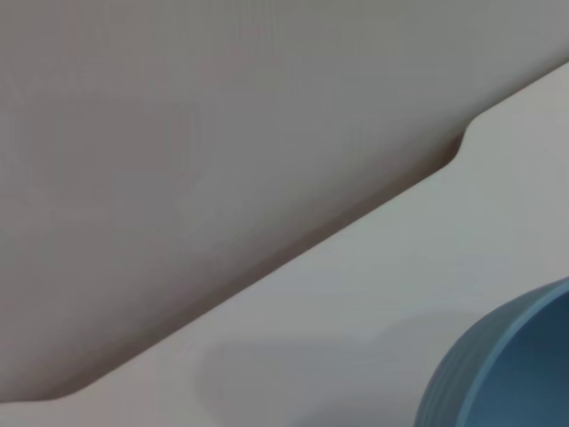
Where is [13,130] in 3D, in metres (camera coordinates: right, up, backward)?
(-0.111, 0.036, -0.230)

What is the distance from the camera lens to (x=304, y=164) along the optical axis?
366 mm

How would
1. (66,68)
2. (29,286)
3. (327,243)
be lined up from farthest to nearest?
(327,243), (29,286), (66,68)

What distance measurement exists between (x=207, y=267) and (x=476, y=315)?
18.0 cm

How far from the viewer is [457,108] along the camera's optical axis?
0.44 meters

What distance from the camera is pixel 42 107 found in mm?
230

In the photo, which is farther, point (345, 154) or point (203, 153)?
point (345, 154)

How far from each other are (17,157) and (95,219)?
6.0 cm

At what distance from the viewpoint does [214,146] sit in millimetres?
303

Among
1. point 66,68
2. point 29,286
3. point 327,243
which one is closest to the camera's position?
point 66,68

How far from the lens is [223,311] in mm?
357

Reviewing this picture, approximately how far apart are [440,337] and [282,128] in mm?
159

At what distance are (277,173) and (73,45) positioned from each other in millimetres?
163

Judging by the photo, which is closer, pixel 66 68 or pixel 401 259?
pixel 66 68

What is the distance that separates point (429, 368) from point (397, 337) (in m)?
0.03

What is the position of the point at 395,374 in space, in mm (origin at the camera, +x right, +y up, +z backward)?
(69, -93, -320)

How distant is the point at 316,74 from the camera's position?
1.011ft

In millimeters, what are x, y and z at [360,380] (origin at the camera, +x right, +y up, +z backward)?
(48, -97, -320)

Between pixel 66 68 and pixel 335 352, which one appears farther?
pixel 335 352

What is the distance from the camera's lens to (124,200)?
0.29 metres

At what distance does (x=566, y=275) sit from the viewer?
1.151 ft

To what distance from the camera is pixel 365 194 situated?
0.45m
